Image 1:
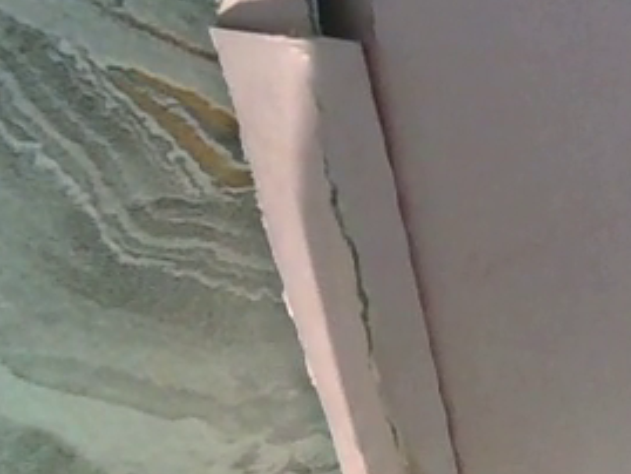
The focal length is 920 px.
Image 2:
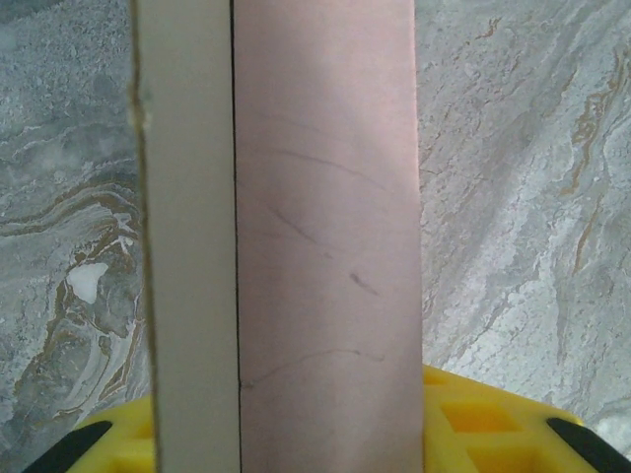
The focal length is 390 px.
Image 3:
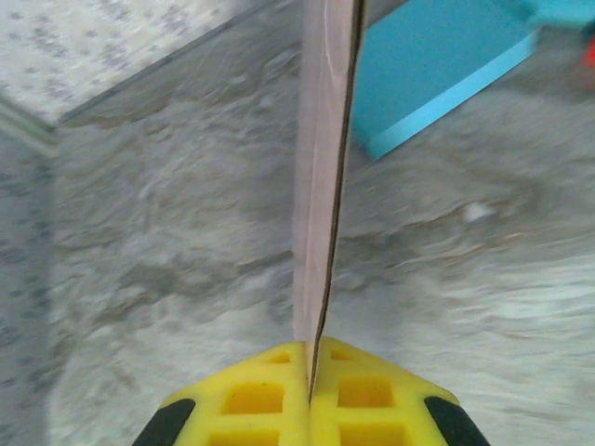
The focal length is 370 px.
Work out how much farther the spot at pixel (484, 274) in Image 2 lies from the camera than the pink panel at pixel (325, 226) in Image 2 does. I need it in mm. 134 mm
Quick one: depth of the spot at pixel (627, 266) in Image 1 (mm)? 86 mm
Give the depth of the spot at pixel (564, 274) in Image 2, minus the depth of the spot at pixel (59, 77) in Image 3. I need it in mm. -382 mm
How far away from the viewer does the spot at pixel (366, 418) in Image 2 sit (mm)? 60 mm
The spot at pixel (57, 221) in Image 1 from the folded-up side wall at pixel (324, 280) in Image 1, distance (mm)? 27 mm
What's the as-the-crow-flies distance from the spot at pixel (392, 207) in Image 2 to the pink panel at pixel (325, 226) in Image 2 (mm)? 11 mm
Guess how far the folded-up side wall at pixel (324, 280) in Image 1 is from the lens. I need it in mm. 90 mm
